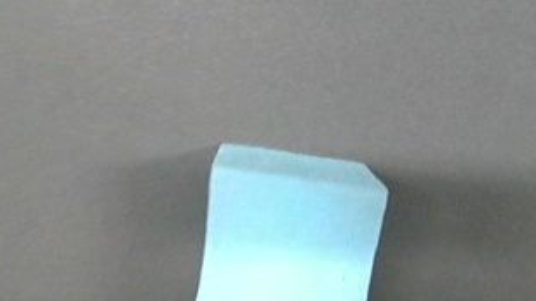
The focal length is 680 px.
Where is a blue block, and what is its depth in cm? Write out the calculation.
Position in the image: (291, 251)
Endpoints: (206, 241), (373, 266)
Size in pixels = sqrt((373 - 206)^2 + (266 - 241)^2) = 169 px
Actual size ≈ 5.4 cm
Depth = focal length * actual size / size in pixels = 680 * 5.4 / 169 = 21.7 cm
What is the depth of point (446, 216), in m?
0.28
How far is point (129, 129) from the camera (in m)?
0.27
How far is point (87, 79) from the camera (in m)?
0.27
